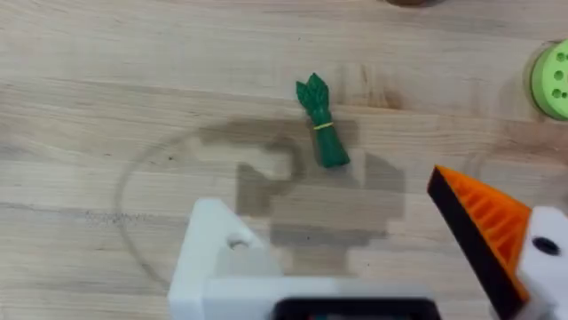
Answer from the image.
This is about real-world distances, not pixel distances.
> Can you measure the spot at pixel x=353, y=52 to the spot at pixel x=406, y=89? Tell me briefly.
They're about 2.8 inches apart.
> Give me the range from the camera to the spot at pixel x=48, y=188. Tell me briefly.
That's 13.9 inches.
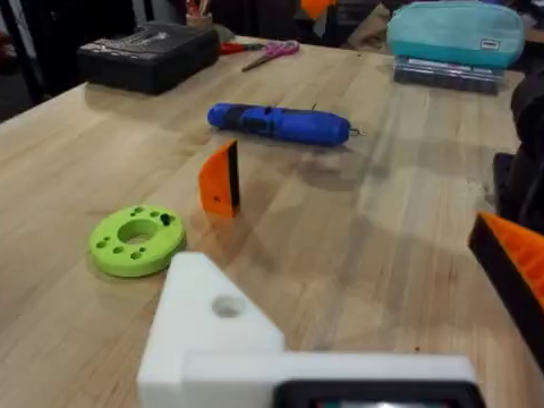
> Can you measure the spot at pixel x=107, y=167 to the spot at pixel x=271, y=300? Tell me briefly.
They're about 12.0 inches apart.
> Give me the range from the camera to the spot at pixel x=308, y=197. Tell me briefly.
That's 18.9 inches.
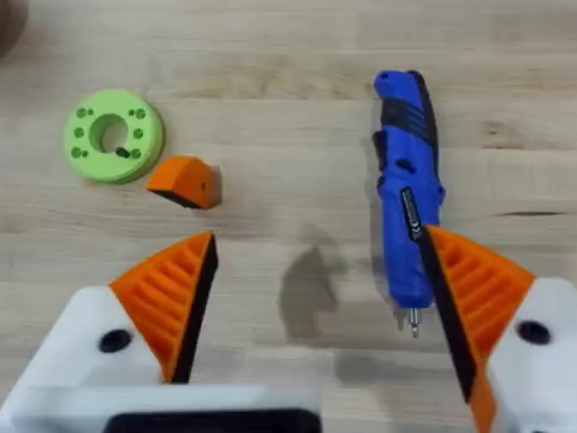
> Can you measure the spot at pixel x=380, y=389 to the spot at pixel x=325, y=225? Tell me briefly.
They're about 5.8 inches apart.
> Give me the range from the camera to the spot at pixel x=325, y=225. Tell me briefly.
That's 15.7 inches.
